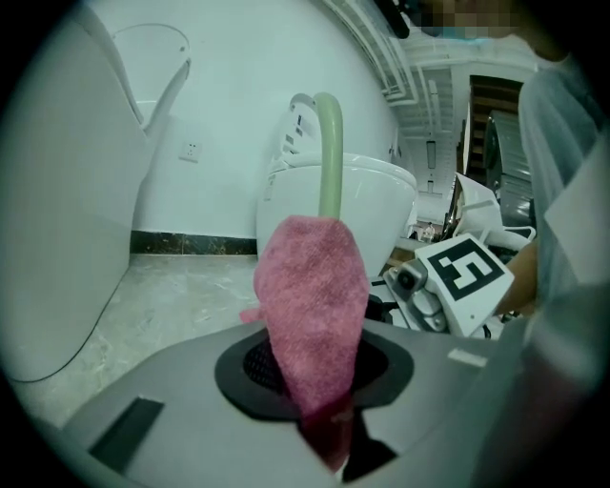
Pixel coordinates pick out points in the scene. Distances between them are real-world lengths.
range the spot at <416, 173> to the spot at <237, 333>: 517.3 centimeters
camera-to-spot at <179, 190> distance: 47.0 centimeters
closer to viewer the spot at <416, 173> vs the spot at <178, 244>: the spot at <178, 244>
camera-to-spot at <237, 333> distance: 7.2 centimeters
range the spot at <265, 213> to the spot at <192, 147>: 44.1 centimeters
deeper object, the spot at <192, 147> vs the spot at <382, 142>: the spot at <382, 142>
